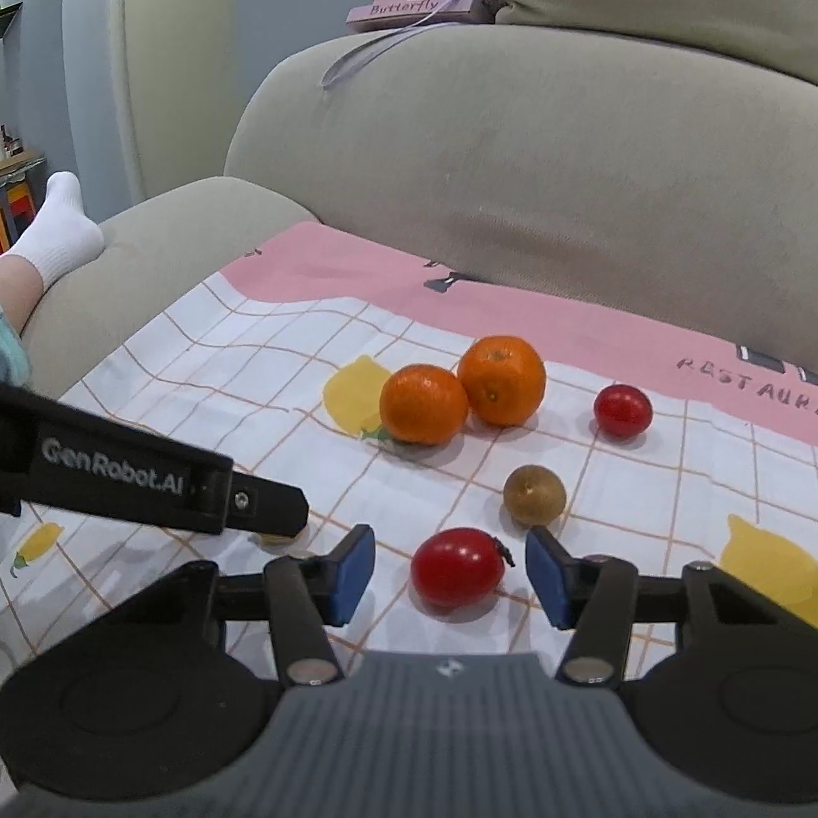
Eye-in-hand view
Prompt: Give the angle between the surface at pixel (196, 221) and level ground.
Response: Approximately 18 deg

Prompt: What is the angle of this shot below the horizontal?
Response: Approximately 39 deg

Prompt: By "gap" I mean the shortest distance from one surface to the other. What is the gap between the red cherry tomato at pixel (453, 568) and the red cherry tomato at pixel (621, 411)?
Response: Approximately 103 millimeters

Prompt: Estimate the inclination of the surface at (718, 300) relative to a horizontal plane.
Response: Approximately 71 deg

